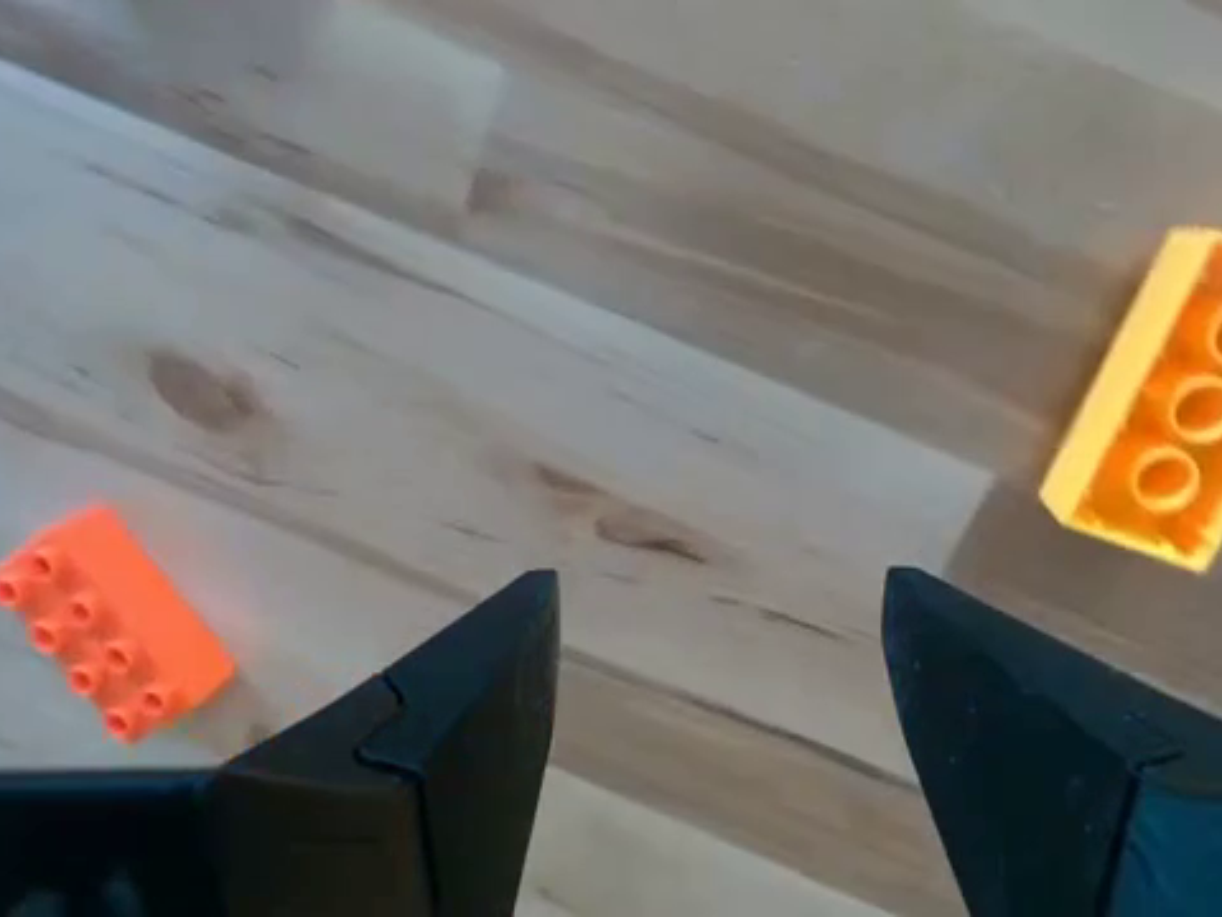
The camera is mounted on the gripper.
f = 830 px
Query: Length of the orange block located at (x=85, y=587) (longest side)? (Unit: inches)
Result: 2.5 in
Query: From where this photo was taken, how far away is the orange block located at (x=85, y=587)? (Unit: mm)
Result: 231 mm
